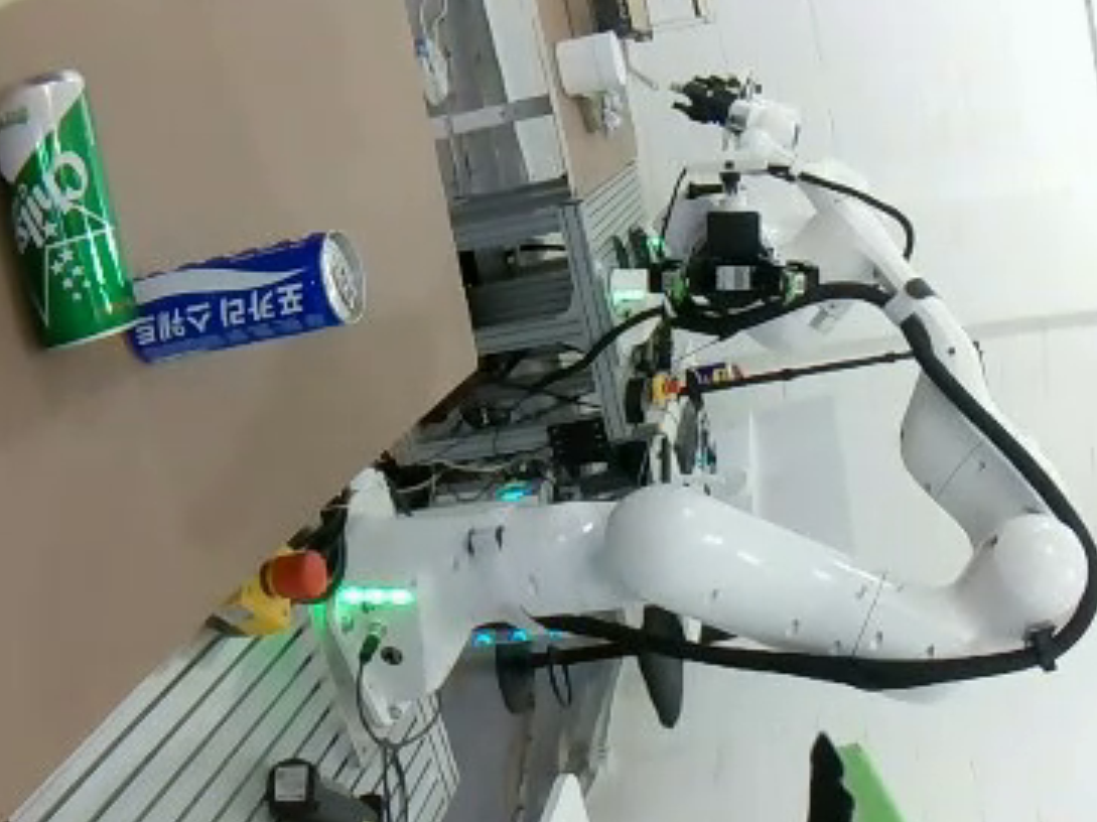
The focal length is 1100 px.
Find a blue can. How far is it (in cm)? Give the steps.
Position in the image: (297, 285)
Edge pixels: (236, 255), (253, 341)
Size in pixels = √((253 − 236)² + (341 − 255)²) = 88 px
True size ≈ 4.8 cm
Distance = focal length × true size ÷ size in pixels = 1100 × 4.8 ÷ 88 = 60.0 cm
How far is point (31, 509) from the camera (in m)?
0.499
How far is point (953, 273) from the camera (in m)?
3.954
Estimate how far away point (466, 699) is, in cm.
349.7
